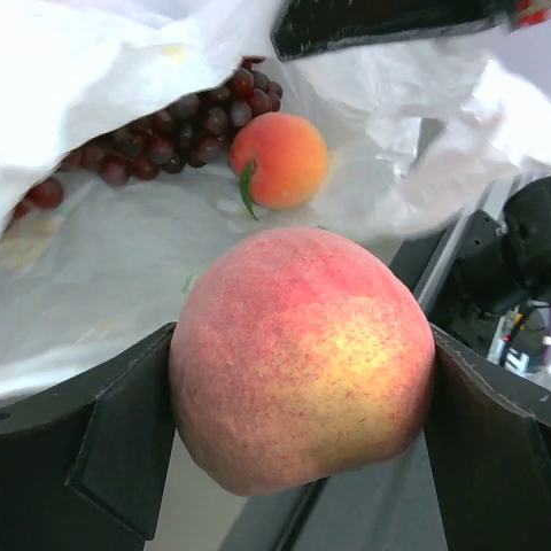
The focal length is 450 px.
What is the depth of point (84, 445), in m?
0.079
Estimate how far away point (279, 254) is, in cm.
11.4
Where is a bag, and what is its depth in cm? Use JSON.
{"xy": [84, 264], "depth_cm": 30.3}
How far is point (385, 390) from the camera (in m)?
0.100
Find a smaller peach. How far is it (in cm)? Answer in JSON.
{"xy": [279, 158], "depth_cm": 33.5}
